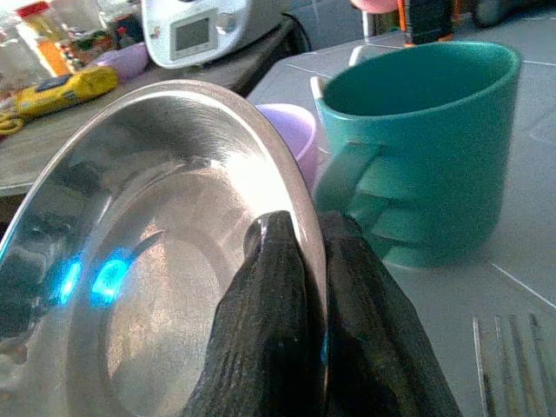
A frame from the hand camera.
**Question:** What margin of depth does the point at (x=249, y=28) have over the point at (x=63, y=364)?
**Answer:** The gap is 50.6 centimeters.

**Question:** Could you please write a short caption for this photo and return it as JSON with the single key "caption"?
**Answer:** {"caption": "A gripper holds a shiny metal dish beside a mug on a kitchen counter"}

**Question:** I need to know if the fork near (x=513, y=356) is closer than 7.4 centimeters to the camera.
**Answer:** No

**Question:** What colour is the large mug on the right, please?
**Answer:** Teal green

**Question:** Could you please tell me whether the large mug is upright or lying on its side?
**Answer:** Upright

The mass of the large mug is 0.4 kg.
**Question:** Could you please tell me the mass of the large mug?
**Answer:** The large mug has a mass of 0.4 kg.

